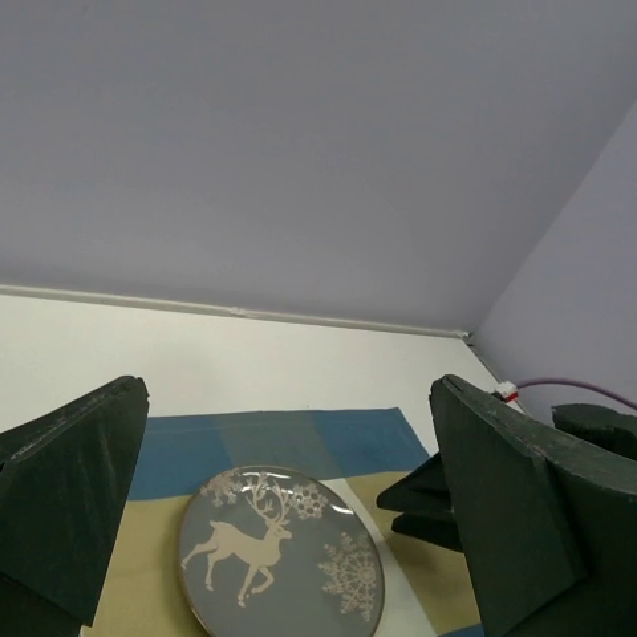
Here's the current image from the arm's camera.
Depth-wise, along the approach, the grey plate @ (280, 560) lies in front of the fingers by 6.0 cm.
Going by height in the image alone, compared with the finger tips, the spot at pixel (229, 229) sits higher.
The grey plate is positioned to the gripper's left.
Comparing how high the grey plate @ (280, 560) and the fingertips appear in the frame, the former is lower.
